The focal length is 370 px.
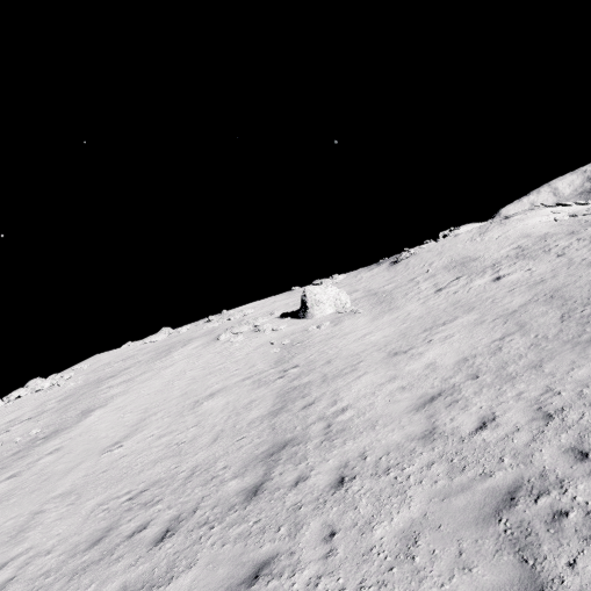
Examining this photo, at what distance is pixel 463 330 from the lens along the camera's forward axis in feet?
46.3

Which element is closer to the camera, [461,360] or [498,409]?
[498,409]

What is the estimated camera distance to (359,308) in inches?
948

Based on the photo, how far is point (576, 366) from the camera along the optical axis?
8.79 metres

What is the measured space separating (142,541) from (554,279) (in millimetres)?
17029

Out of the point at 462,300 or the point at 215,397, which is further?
the point at 462,300

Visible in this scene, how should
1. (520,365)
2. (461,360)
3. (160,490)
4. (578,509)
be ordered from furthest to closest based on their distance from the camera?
(461,360) > (160,490) > (520,365) > (578,509)

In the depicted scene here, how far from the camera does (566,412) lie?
7.33 m

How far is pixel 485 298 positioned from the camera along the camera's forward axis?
55.3 ft

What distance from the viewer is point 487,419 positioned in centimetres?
817

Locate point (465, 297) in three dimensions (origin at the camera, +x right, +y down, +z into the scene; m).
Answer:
(8.05, 0.07, 18.37)

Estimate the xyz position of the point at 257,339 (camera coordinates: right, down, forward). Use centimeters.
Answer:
(-251, 277, 2387)

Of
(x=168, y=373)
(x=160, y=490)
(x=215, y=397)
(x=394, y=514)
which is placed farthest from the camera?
(x=168, y=373)

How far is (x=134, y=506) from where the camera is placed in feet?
33.7

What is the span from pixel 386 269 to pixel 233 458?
28.7 metres

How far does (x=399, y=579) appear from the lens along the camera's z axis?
5.33m

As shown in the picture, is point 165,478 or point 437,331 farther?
point 437,331

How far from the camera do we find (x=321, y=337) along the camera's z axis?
2039cm

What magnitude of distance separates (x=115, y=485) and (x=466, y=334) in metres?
12.6

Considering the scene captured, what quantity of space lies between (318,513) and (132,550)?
438 cm

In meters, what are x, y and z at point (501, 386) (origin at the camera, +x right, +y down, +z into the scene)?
(4.82, 2.11, 9.30)

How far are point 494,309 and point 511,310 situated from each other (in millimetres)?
885

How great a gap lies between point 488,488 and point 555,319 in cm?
779
